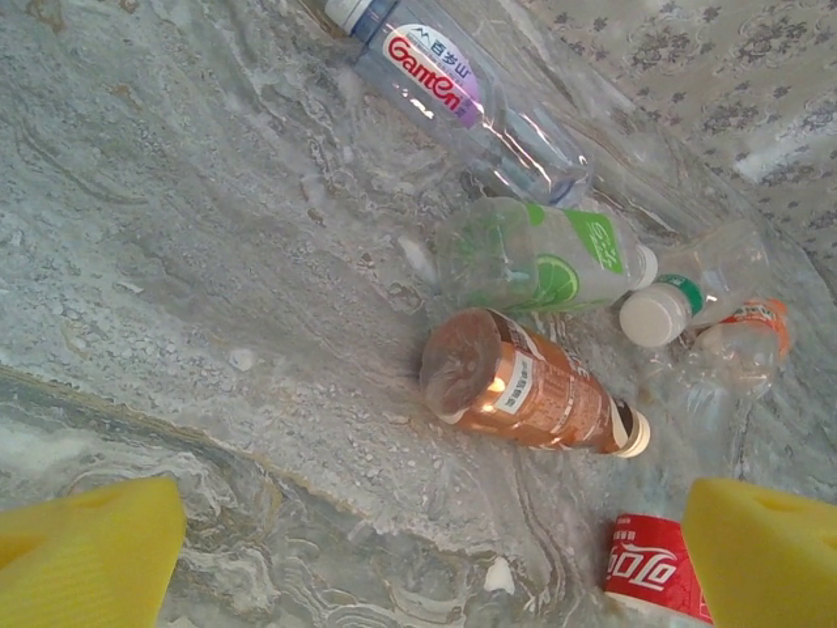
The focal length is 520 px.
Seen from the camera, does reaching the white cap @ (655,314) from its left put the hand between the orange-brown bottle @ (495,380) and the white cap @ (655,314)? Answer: Yes
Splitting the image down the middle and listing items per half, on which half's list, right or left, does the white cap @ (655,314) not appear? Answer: Left
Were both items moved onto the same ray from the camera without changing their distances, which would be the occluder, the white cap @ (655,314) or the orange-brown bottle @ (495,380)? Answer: The orange-brown bottle
